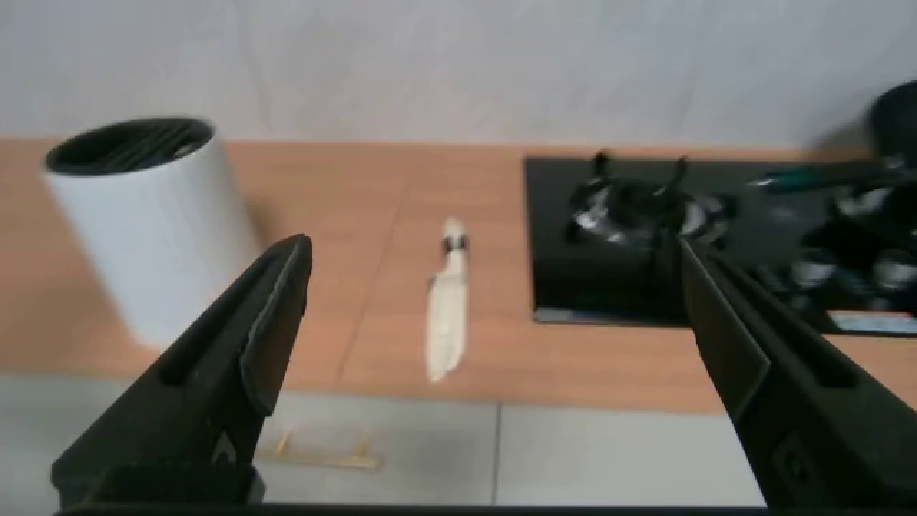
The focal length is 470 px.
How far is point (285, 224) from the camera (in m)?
0.63
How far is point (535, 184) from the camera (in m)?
0.69
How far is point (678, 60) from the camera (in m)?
0.80
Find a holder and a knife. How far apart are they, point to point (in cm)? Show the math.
Holder: at (151, 222), depth ≈ 40.8 cm
Knife: at (449, 301), depth ≈ 49.3 cm
Difference across the image ≈ 27.2 cm
Depth difference = 49.3 - 40.8 = 8.5 cm
Total distance = √(difference across the image² + depth difference²) = √(27.2² + 8.5²) = 28.5 cm
